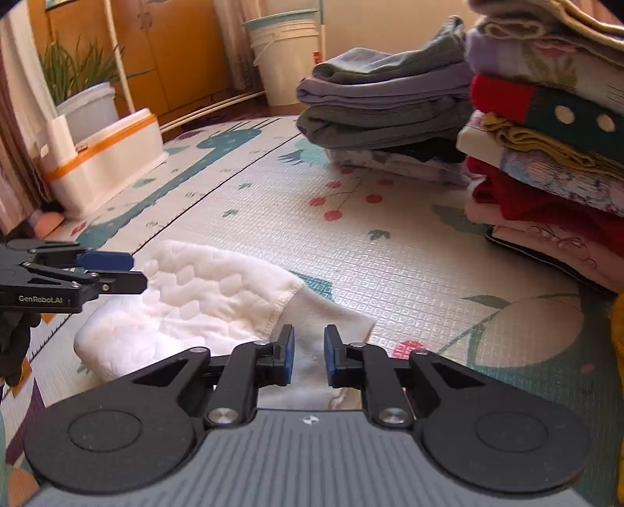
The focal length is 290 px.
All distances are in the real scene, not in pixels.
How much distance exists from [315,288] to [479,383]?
0.209 m

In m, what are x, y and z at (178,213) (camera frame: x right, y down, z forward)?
(-0.225, -0.086, 0.464)

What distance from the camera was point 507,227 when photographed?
0.232 m

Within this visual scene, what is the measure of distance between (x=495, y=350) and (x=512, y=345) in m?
0.017

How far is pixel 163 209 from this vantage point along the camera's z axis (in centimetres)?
49.3

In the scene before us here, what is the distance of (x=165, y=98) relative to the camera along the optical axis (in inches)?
50.28

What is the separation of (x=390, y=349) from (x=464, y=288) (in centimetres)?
9.4

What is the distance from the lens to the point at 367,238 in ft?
1.040

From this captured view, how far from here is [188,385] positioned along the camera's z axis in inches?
2.68

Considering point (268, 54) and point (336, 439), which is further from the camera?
point (268, 54)

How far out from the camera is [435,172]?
37.1 cm

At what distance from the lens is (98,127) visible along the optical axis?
79.4 cm

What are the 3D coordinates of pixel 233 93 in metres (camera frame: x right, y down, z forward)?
(-0.503, -1.141, 1.675)

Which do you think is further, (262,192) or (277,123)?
(277,123)

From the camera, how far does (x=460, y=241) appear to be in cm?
28.3

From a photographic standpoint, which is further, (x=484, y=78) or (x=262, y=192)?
(x=262, y=192)

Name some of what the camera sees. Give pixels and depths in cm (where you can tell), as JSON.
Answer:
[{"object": "potted plant", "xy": [78, 90]}, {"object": "orange-trimmed box", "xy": [101, 164], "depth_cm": 60.9}]

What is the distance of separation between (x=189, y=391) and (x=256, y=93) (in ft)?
5.241
